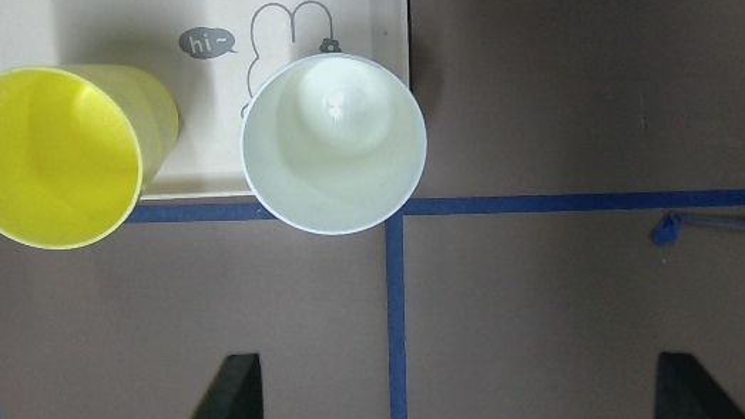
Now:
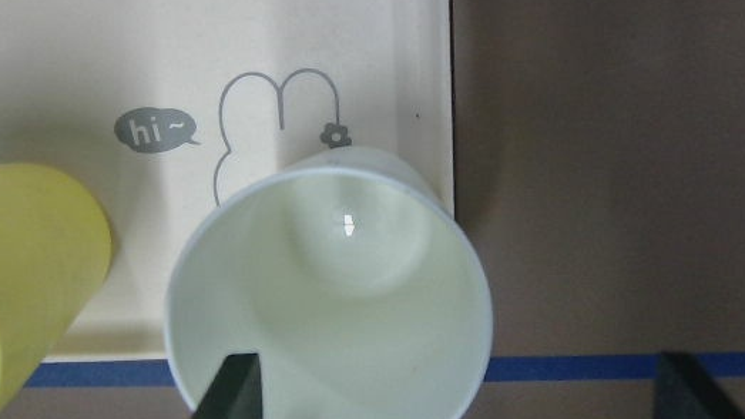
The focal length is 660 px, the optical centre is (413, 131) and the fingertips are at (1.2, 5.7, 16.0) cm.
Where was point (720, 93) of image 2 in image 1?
[589, 17]
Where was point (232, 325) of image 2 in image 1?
[271, 160]
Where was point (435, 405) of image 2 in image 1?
[391, 200]
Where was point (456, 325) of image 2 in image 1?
[409, 159]
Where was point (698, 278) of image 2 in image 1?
[574, 143]
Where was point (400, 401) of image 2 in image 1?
[373, 200]
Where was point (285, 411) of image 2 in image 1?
[304, 205]
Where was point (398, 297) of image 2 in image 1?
[373, 154]
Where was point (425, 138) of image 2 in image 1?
[390, 48]
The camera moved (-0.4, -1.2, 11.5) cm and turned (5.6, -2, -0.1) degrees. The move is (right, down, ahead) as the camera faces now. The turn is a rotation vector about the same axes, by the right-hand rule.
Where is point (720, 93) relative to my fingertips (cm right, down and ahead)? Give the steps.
In image 1: (589, 17)
Lens distortion: small
Without the rotation = (589, 17) rotated by (-5.6, 2, 0.1) degrees = (612, 82)
Disparity in x = 612 - 720 = -108 px
Pixels from centre = 612 - 413 = 199 px
Depth = (focal length · move right - pixels from centre · move ahead) / disparity = (660 · (-0.4) - 199 · 11.5) / (-108) = (-264 - 2288.5) / (-108) = -2552.5 / (-108) = 23.6 cm
Right of the camera = (x - centre x) · depth / focal length = (720 - 413) · 23.6 / 660 = 11.0 cm
Down from the camera = (y - centre y) · depth / focal length = (93 - 131) · 23.6 / 660 = -1.4 cm
Offset = (right, down, depth) - fingertips = (11.0, -1.4, 23.6) - (1.2, 5.7, 16.0) = (9.8, -7.1, 7.6) cm
Between the fingers? no
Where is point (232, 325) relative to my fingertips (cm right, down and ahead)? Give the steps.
In image 1: (271, 160)
Lens distortion: small
Without the rotation = (271, 160) rotated by (-5.6, 2, 0.1) degrees = (294, 224)
Disparity in y = 224 - 325 = -101 px
Pixels from centre = 224 - 131 = 93 px
Depth = (focal length · move down - pixels from centre · move ahead) / disparity = (660 · (-1.2) - 93 · 11.5) / (-101) = (-792 - 1069.5) / (-101) = -1861.5 / (-101) = 18.4 cm
Right of the camera = (x - centre x) · depth / focal length = (232 - 413) · 18.4 / 660 = -5.0 cm
Down from the camera = (y - centre y) · depth / focal length = (325 - 131) · 18.4 / 660 = 5.4 cm
Offset = (right, down, depth) - fingertips = (-5.0, 5.4, 18.4) - (1.2, 5.7, 16.0) = (-6.2, -0.3, 2.4) cm
Between the fingers? no
